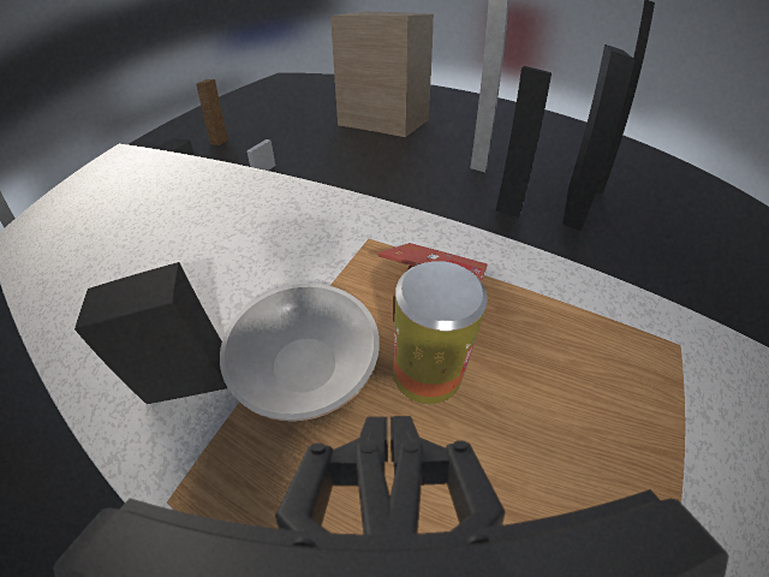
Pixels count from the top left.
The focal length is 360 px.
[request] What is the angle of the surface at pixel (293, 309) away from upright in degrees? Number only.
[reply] 48
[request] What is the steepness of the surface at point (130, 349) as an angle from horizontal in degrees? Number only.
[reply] 90
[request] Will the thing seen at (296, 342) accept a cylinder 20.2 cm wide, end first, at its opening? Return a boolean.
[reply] false
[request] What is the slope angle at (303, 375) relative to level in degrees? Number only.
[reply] 0
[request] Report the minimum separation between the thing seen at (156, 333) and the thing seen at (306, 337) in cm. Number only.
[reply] 0.6
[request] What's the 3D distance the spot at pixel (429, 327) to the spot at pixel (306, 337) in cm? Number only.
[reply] 17.4
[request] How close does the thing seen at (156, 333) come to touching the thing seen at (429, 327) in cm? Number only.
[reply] 16.4
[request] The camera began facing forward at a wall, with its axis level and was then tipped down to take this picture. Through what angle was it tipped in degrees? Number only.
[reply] 47
